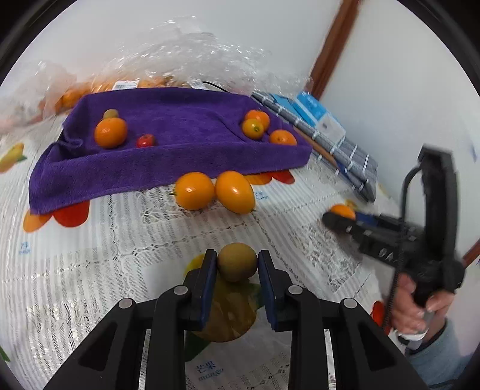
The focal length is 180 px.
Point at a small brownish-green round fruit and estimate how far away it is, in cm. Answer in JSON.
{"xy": [237, 260], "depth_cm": 11.0}
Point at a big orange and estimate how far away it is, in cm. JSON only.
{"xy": [194, 191], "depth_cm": 14.1}
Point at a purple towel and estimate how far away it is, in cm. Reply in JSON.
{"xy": [195, 126], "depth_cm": 24.6}
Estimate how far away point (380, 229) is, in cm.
13.7
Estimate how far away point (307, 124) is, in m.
0.305
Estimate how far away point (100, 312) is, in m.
0.077
